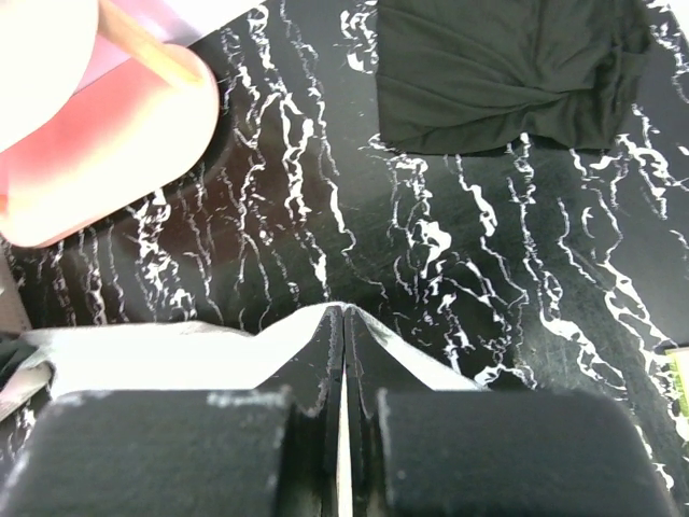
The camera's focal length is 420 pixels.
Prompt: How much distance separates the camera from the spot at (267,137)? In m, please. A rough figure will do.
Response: about 0.50 m

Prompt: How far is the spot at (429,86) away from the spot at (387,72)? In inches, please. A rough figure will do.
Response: about 2 in

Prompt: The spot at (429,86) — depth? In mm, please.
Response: about 391 mm

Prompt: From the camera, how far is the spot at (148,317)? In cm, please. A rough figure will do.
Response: about 53 cm

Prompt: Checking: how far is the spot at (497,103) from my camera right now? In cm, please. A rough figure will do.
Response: about 37 cm

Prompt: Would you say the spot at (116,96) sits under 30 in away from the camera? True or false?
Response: true

